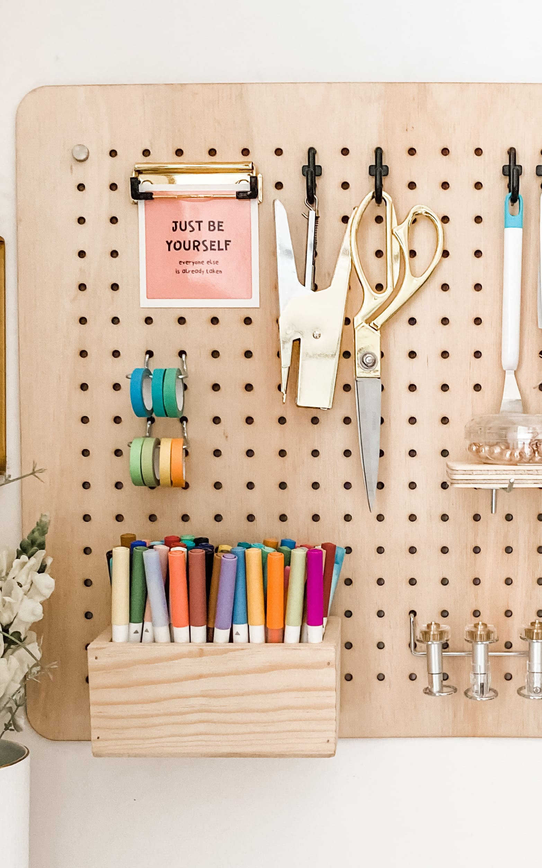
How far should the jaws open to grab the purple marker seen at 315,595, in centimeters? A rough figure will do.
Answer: about 1 cm
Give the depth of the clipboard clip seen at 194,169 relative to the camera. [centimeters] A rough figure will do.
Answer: about 87 cm
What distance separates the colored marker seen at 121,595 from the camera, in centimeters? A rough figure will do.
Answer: about 81 cm
